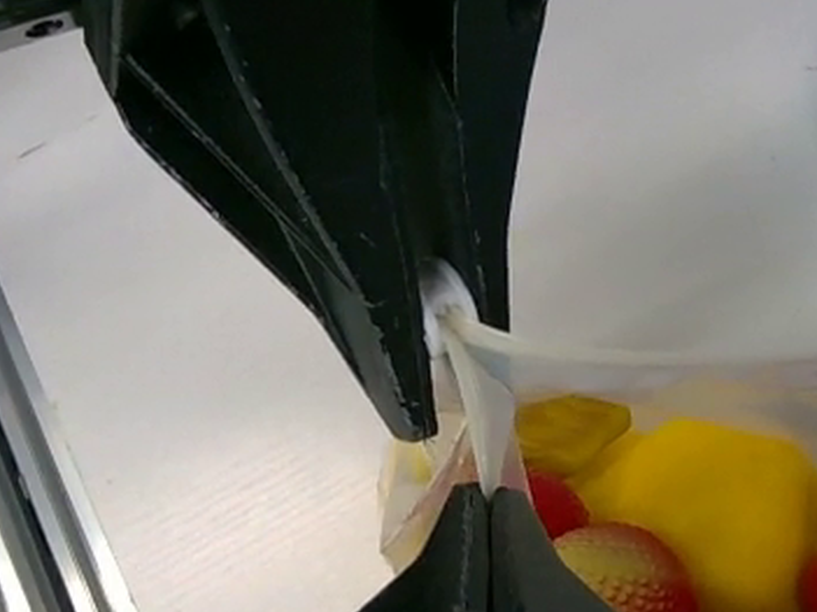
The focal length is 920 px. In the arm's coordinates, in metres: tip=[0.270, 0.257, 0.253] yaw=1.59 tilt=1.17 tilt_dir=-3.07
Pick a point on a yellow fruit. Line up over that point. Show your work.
Yellow fruit: pixel (725, 496)
Spot straight below the gripper: (573, 602)
Error right in the picture ≈ 0.046 m
Error up in the picture ≈ 0.015 m
Picture right, in the arm's axes = (cos(yaw), sin(yaw)) = (cos(1.59), sin(1.59)) = (-0.019, 1.000)
Picture up, in the arm's axes = (-sin(yaw), cos(yaw)) = (-1.000, -0.019)
Move = error right × picture right + error up × picture up = 0.046 × (-0.019, 1.000) + 0.015 × (-1.000, -0.019) = (-0.016, 0.046) m
Goal = tip + move = (0.270, 0.257) + (-0.016, 0.046) = (0.254, 0.303) m
Length of the move = √((-0.016)² + 0.046²) = 0.049 m
Lined up already (within 0.02 m)? 0.049 ≥ 0.02, so no
